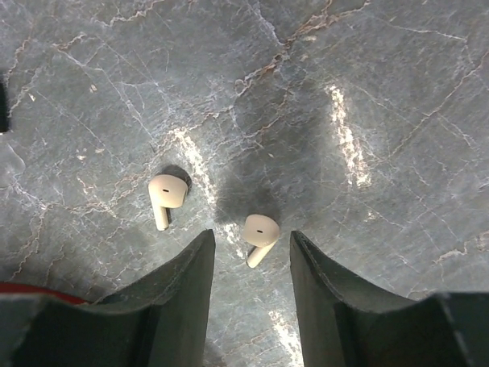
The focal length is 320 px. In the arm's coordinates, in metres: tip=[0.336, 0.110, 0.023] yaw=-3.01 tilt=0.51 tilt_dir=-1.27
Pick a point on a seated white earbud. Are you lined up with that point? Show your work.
Seated white earbud: pixel (260, 231)
Going straight down, the gripper lands at: (253, 231)
Gap right in the picture ~ 0.004 m
Gap up in the picture ~ -0.001 m
Picture right, in the arm's axes = (cos(yaw), sin(yaw)) = (cos(-3.01), sin(-3.01)) = (-0.991, -0.131)
Picture up, in the arm's axes = (-sin(yaw), cos(yaw)) = (0.131, -0.991)
Move = gap right * picture right + gap up * picture up = 0.004 * (-0.991, -0.131) + (-0.001) * (0.131, -0.991) = (-0.004, 0.000) m
Goal = tip + move = (0.336, 0.110) + (-0.004, 0.000) = (0.332, 0.110) m
Length of the move = sqrt((-0.004)**2 + 0.000**2) = 0.004 m
Lined up (within 0.02 m)? 0.004 < 0.02, so yes
